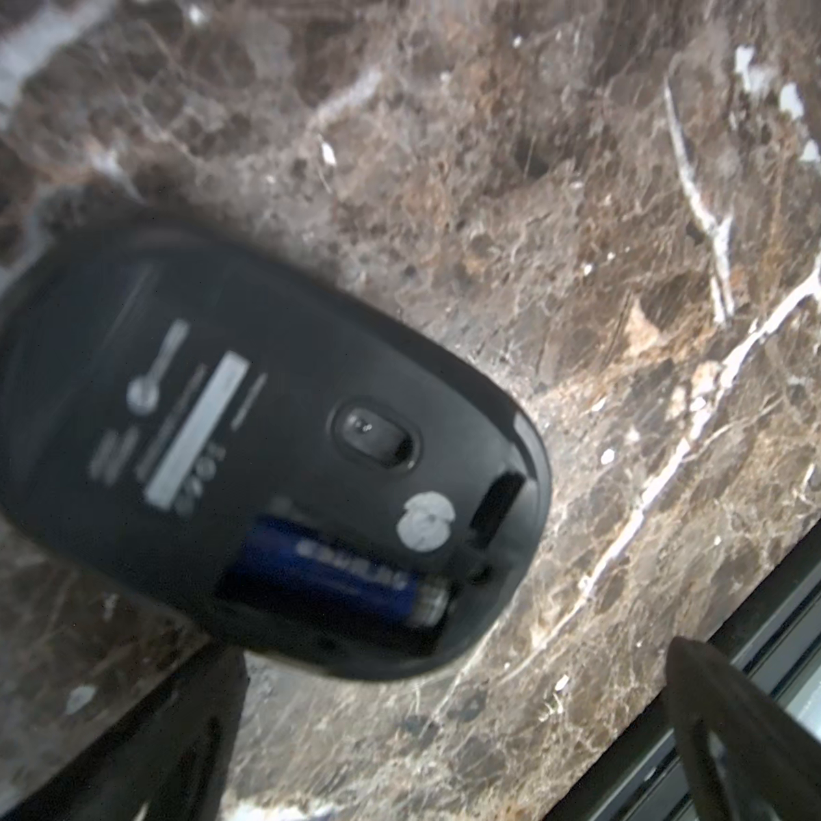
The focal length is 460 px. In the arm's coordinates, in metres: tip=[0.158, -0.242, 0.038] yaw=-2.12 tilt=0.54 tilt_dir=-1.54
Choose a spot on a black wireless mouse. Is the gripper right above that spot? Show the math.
Black wireless mouse: pixel (230, 437)
Going straight down, the gripper lands at: (410, 593)
Error right in the image ≈ -0.037 m
Error up in the image ≈ 0.050 m
Image right, in the arm's axes = (cos(yaw), sin(yaw)) = (cos(-2.12), sin(-2.12)) = (-0.522, -0.853)
Image up, in the arm's axes = (-sin(yaw), cos(yaw)) = (0.853, -0.522)
Move = error right × image right + error up × image up = -0.037 × (-0.522, -0.853) + 0.050 × (0.853, -0.522) = (0.062, 0.005) m
Target = tip + move = (0.158, -0.242) + (0.062, 0.005) = (0.220, -0.237) m
Length of the move = √(0.062² + 0.005²) = 0.062 m
Lined up (within 0.02 m)? 0.062 ≥ 0.02, so no
